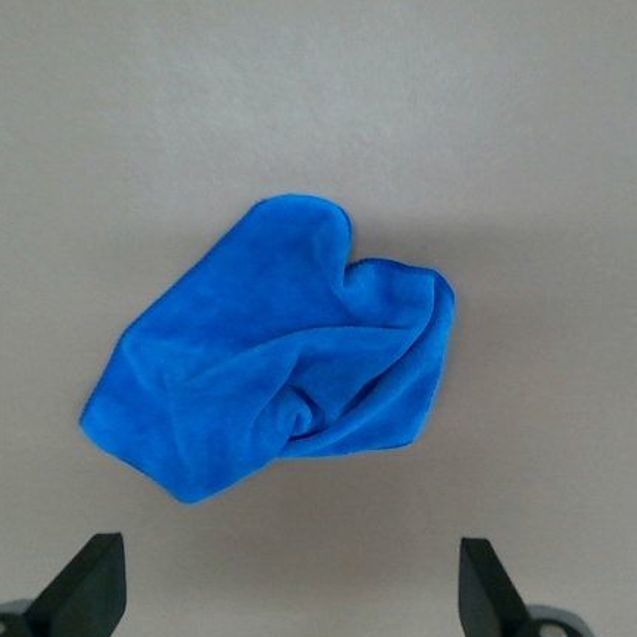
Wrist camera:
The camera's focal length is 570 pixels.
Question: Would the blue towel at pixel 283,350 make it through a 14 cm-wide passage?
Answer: No

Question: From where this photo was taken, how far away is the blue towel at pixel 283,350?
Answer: 41.2 cm

